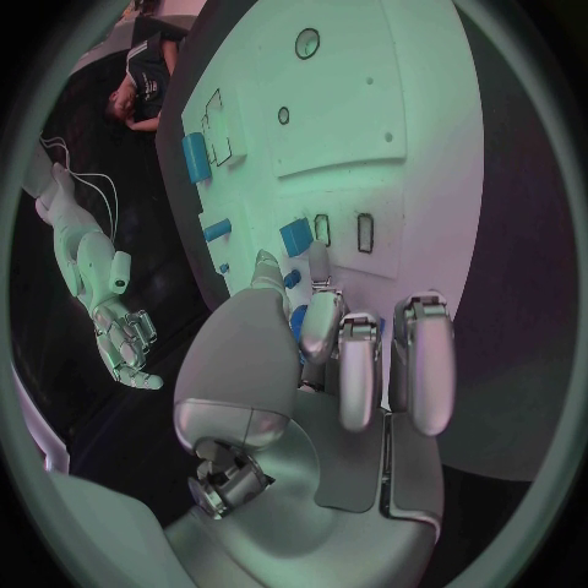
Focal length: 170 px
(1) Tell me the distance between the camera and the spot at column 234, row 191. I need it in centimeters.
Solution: 18.3 cm.
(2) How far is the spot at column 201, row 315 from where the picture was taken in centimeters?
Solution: 103.5 cm.
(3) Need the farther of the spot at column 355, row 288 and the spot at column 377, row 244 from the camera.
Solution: The spot at column 355, row 288.
